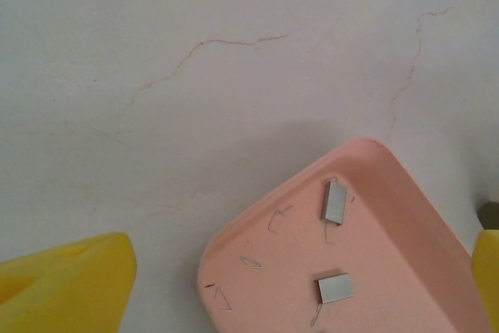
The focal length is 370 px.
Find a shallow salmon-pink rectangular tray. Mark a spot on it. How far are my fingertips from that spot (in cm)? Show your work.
Where the fingertips would meet: at (303, 250), depth ≈ 9.4 cm
Shallow salmon-pink rectangular tray: at (406, 263), depth ≈ 23.3 cm
Forward = object depth − fingertip depth = 23.3 − 9.4 = 13.9 cm
Right of the fingertips ≈ 6.9 cm
Down from the fingertips ≈ 6.1 cm
Distance = √(forward² + right² + down²) = √(13.9² + 6.9² + 6.1²) = 16.7 cm
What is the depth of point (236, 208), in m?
0.207
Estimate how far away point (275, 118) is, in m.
0.246
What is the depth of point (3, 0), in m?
0.207
